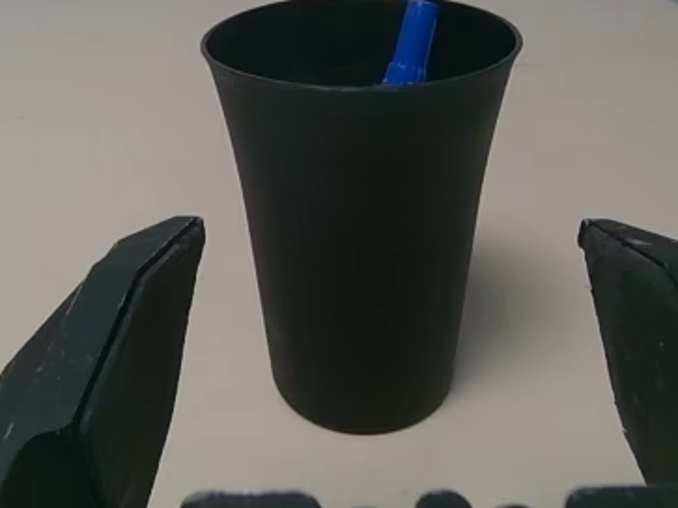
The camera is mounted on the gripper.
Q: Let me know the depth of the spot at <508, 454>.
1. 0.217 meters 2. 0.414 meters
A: 1.
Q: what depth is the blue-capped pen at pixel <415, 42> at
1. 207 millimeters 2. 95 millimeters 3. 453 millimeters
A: 1.
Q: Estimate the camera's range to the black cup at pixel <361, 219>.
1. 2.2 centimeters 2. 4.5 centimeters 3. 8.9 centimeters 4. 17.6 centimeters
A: 4.
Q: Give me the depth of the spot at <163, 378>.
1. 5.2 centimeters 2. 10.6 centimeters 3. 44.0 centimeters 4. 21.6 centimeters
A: 2.
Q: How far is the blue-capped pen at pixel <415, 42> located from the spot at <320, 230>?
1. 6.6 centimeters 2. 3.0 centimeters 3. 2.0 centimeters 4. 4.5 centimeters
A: 1.
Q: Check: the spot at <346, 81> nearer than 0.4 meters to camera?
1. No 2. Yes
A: 2.
